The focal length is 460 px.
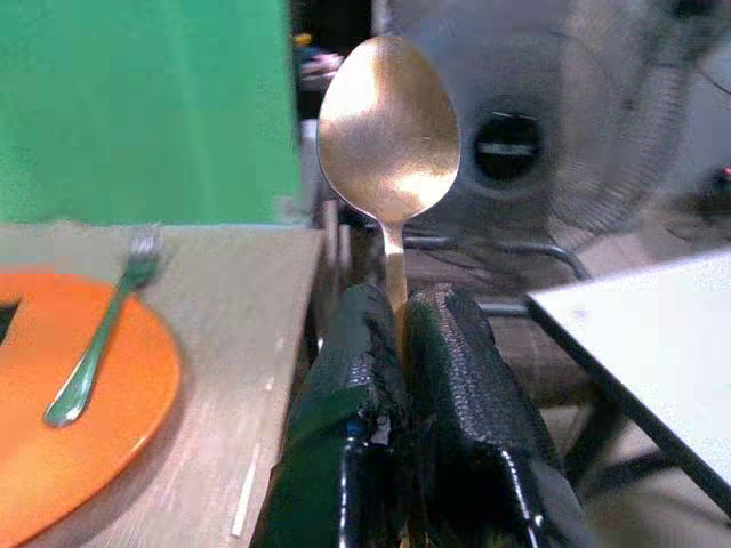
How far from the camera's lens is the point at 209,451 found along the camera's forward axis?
0.773 ft

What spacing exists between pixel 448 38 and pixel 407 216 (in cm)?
57.0

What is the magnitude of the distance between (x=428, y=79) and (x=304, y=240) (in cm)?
28.6

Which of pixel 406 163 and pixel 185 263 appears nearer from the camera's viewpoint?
pixel 406 163

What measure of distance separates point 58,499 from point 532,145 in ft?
2.068

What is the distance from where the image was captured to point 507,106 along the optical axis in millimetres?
617

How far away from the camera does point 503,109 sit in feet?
2.035

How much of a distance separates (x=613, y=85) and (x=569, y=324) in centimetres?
44.3

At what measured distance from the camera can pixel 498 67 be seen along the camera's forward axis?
603 mm

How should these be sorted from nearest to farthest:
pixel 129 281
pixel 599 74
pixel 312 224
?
pixel 129 281 → pixel 312 224 → pixel 599 74

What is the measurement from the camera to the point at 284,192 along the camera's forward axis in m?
0.406

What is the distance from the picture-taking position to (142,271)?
13.92 inches

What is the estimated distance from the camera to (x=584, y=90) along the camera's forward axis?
62.3 cm

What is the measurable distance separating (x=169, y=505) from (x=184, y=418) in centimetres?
4.8

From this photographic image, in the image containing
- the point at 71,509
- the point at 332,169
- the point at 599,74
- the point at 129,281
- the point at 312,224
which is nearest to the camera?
the point at 332,169

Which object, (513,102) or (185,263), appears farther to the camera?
(513,102)

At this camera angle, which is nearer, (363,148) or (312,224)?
(363,148)

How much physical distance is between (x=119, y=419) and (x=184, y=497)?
0.057 m

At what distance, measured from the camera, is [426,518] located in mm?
65

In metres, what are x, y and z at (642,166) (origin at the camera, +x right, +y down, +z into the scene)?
(0.422, -0.157, 0.703)

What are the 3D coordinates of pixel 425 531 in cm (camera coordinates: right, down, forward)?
(0.9, 3.8, 6.7)

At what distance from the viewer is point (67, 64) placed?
0.351 m

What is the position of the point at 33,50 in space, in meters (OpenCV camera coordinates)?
(-0.249, -0.164, 0.347)
